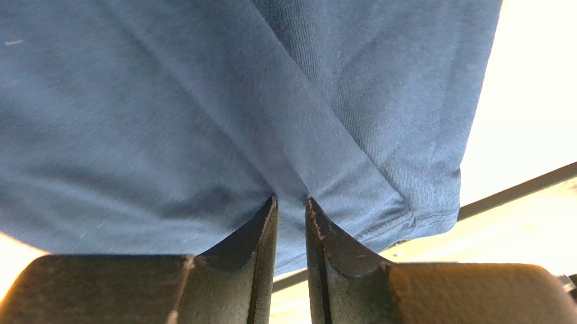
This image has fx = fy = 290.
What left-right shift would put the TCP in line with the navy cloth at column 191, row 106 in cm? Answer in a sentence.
It comes to 3.4cm left.

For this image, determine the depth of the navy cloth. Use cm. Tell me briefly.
Close to 9.9cm.

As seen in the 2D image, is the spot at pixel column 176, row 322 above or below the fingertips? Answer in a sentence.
The spot at pixel column 176, row 322 appears below the fingertips in the 2D image.

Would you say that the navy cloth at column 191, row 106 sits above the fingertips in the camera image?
Yes.

